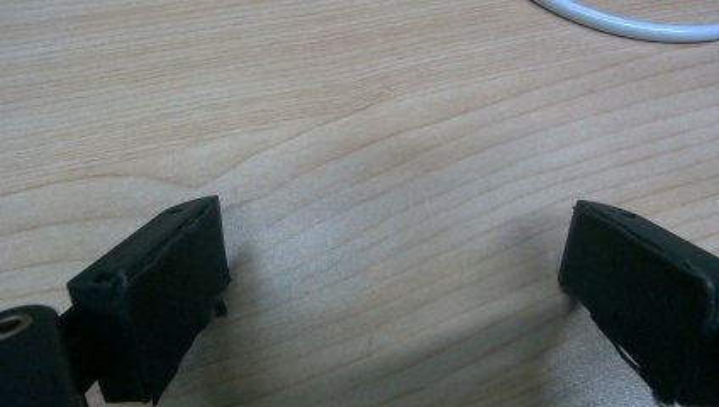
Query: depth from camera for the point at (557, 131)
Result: about 138 millimeters
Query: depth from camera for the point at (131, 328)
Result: about 62 millimeters
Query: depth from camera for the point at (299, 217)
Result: about 122 millimeters
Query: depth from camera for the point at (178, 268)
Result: about 74 millimeters
